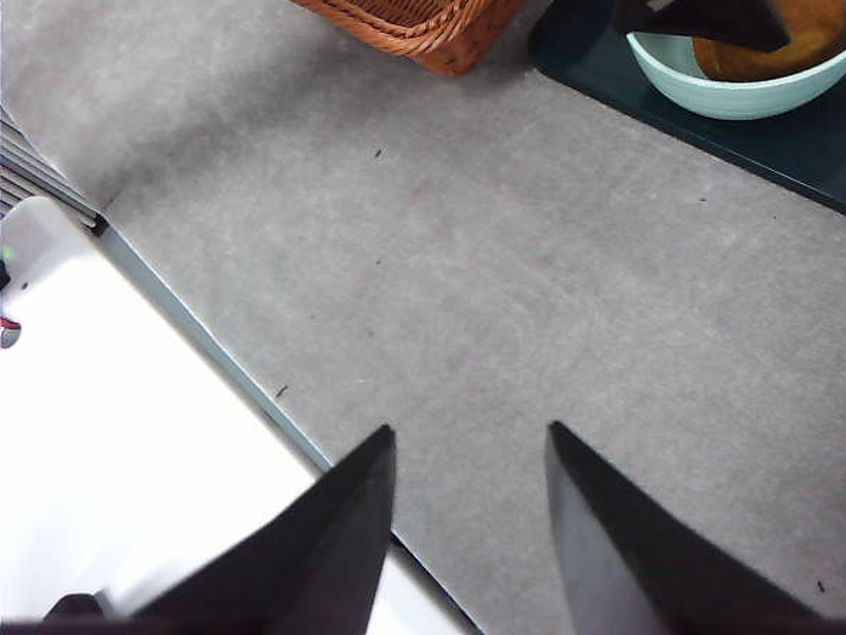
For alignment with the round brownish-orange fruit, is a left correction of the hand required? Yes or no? No.
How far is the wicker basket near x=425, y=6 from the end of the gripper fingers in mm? 376 mm.
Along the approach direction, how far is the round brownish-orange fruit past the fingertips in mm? 216 mm.
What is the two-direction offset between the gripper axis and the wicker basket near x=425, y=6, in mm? Left by 28 mm; up by 93 mm.
